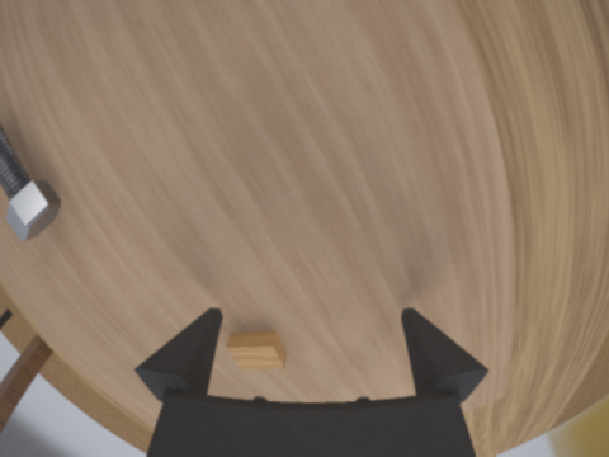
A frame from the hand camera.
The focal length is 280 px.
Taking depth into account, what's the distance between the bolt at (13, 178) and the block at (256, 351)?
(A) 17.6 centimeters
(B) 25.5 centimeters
A
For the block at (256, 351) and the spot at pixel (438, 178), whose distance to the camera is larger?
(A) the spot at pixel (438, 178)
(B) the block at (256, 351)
B
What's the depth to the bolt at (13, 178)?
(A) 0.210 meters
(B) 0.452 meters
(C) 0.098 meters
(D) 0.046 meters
C
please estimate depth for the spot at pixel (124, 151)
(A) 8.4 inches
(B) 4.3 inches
B
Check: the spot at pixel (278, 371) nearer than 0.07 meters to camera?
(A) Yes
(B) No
B
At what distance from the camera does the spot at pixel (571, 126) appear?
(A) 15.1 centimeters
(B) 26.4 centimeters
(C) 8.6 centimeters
C
